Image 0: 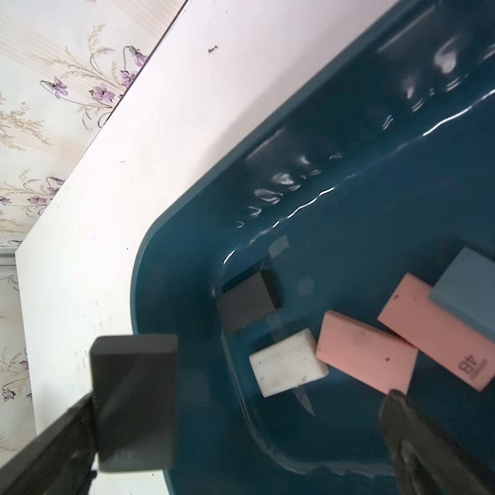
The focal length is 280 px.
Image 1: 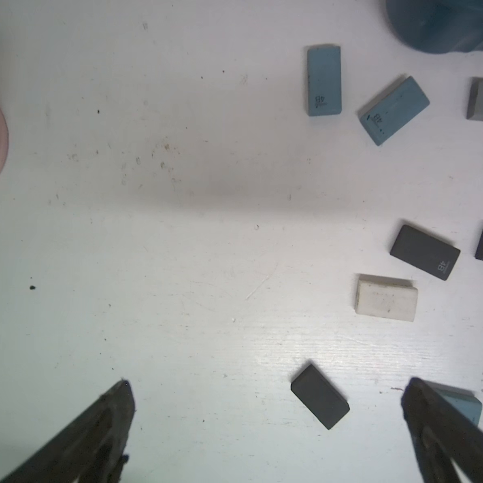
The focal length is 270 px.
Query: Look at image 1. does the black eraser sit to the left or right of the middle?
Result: right
